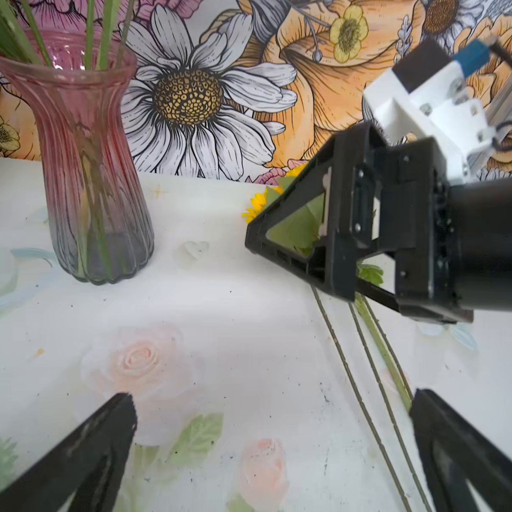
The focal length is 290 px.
[request] If the vase at 101,230 were turned to face the long stem at 354,386, would it be facing to the left or right in the photo?
[reply] Right
[request] To keep clear of the long stem at 354,386, which way should the gripper head, left or right, from the camera's view?
[reply] Left
